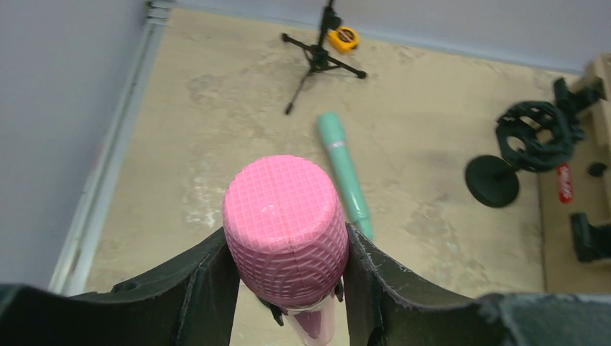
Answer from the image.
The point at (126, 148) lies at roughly 51.1 cm from the camera.
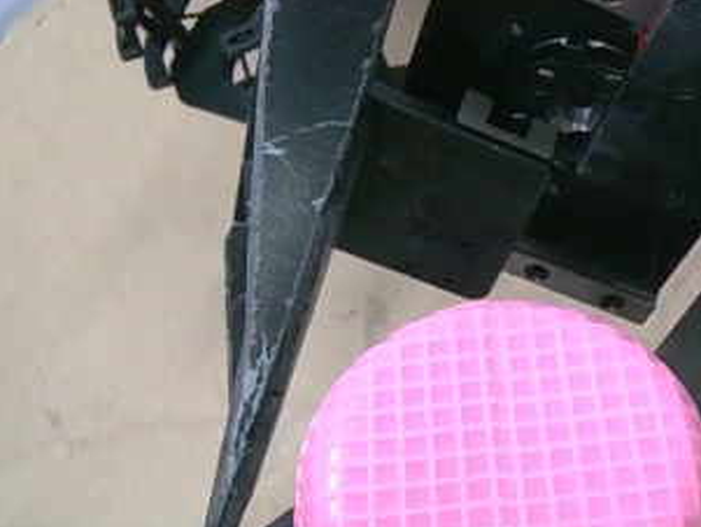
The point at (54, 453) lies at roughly 59.2 cm from the camera.
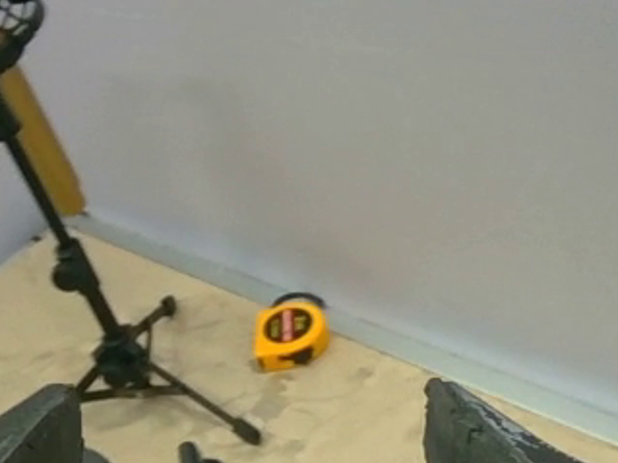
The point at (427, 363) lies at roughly 62.1 cm from the camera.
